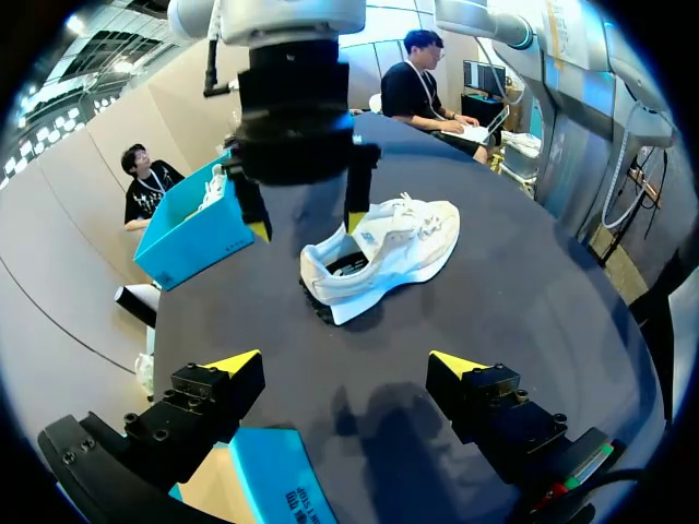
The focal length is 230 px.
**In terms of distance from the camera, does the surface at 419,188 exceed the surface at 400,163?
a: Yes
b: No**
b

**The surface at 485,129 farther than the surface at 391,449 by?
a: 32.6 inches
b: 22.0 inches
c: 48.1 inches**
a

**How far away does the shoe at 382,257 sit from the point where this was shot?
a: 32.6 inches
b: 11.4 inches
c: 19.3 inches**
b

**Less than 6.6 inches from the camera: is that where the surface at 230,326 is?
a: No
b: Yes**
a

**Work out how far the surface at 425,142 is from the camera's viewpoint.
a: 65.3 inches
b: 40.9 inches
c: 25.6 inches**
c

**What's the depth of the surface at 443,186 in this frame?
a: 6.1 inches
b: 34.3 inches
c: 19.3 inches
d: 10.8 inches**
c

